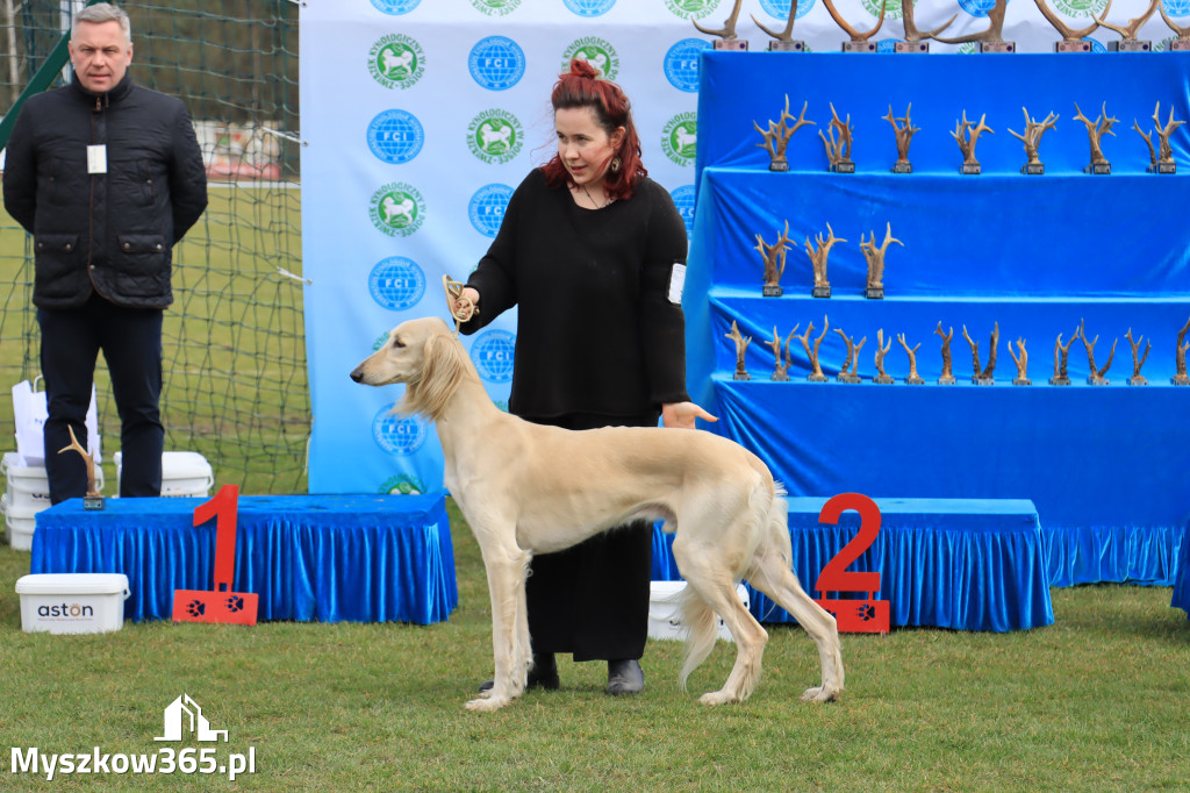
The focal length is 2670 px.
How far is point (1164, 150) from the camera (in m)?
13.08
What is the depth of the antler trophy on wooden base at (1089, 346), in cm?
1253.1
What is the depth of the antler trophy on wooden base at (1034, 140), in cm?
1311.7
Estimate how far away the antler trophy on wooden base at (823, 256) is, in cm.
1284.4
